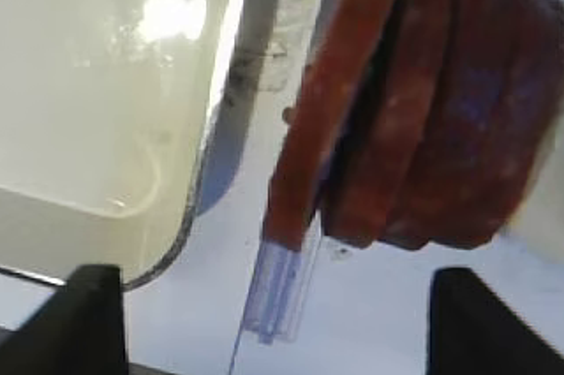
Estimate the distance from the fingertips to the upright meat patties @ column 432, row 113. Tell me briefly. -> About 0.062 m from the upright meat patties @ column 432, row 113.
